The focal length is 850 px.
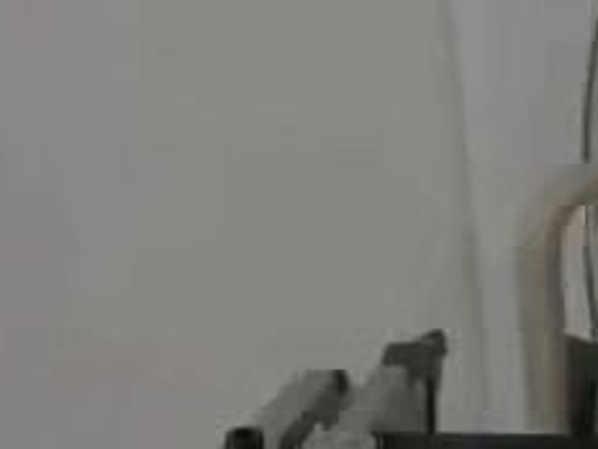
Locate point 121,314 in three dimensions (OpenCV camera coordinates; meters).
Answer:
(-0.115, 0.059, 0.609)

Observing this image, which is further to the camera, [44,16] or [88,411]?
[88,411]

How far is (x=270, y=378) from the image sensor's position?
61.3 cm

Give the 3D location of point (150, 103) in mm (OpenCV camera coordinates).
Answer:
(-95, -81, 583)

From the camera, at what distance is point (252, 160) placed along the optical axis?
58.7 centimetres

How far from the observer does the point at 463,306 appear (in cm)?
59.9

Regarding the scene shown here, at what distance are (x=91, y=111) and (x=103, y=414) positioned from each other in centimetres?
20.6

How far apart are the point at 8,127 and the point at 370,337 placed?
27.7 cm

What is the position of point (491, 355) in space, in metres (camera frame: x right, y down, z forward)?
(0.137, 0.093, 0.595)

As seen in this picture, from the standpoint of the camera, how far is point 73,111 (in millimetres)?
586

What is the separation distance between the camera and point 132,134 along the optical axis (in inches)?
23.10

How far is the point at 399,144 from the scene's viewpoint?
580mm

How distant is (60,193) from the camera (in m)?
0.596

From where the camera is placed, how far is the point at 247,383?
2.016ft

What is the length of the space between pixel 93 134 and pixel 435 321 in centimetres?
26.3

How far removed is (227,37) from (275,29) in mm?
32

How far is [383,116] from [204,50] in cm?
12.7

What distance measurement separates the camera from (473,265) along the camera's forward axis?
59.4 cm

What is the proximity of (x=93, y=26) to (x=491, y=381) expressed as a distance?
36.3cm
